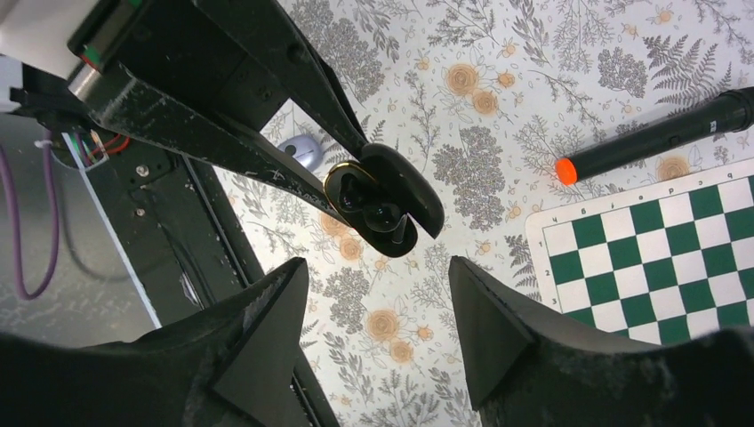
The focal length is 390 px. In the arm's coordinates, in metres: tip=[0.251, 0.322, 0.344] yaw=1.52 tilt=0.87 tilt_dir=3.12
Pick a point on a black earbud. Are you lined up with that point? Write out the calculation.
Black earbud: at (387, 214)
Going straight down, the gripper lands at: (382, 255)
Offset right in the image ≈ 0.002 m
Offset up in the image ≈ 0.019 m
Image right, in the arm's axes = (cos(yaw), sin(yaw)) = (cos(1.52), sin(1.52)) = (0.051, 0.999)
Image up, in the arm's axes = (-sin(yaw), cos(yaw)) = (-0.999, 0.051)
Move = offset right × image right + offset up × image up = 0.002 × (0.051, 0.999) + 0.019 × (-0.999, 0.051) = (-0.019, 0.003) m
New position = tip + move = (0.251, 0.322) + (-0.019, 0.003) = (0.232, 0.325) m
Distance to move = √((-0.019)² + 0.003²) = 0.019 m
Lined up (within 0.02 m)? 0.019 < 0.02, so yes
